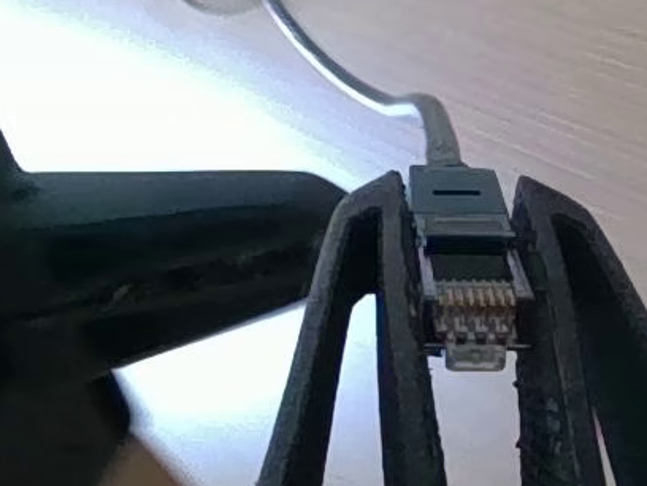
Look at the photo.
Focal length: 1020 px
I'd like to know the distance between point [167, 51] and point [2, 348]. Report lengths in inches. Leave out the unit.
23.5

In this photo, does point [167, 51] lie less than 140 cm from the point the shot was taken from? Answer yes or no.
yes

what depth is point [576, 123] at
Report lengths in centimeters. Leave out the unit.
50.6

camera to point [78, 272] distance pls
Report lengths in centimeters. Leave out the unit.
19.5

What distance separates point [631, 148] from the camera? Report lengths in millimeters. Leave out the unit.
480

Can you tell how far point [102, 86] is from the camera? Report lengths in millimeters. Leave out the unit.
845

